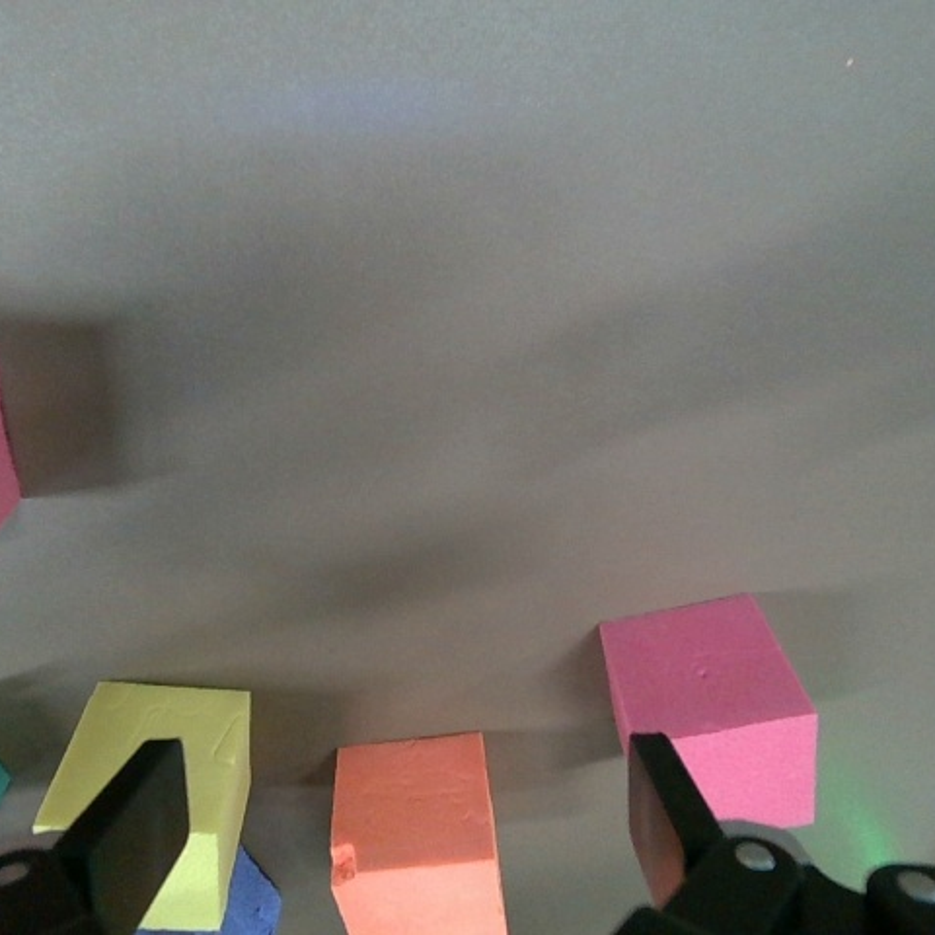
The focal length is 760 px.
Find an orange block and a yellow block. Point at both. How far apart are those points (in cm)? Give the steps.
Orange block: at (415, 828), depth ≈ 28.5 cm
Yellow block: at (217, 764), depth ≈ 27.3 cm
Gap across the image ≈ 7.7 cm
Depth gap = 28.5 − 27.3 = 1.2 cm
Distance = √(gap across the image² + depth gap²) = √(7.7² + 1.2²) = 7.8 cm
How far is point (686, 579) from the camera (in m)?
0.285
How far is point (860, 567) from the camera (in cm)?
28.5
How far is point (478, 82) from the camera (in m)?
0.197
